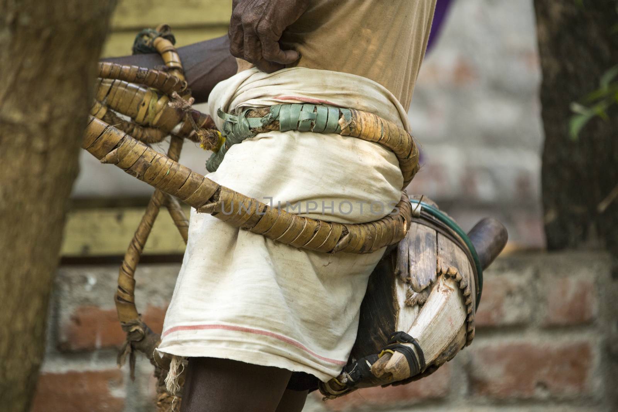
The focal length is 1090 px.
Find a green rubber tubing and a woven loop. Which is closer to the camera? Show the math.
Green rubber tubing: at (460, 234), depth ≈ 166.9 cm
Woven loop: at (319, 124), depth ≈ 147.3 cm
Comparison: 147.3 < 166.9
Closer to the camera: woven loop
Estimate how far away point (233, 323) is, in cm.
139.1
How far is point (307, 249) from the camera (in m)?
1.475
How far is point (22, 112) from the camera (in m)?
1.035
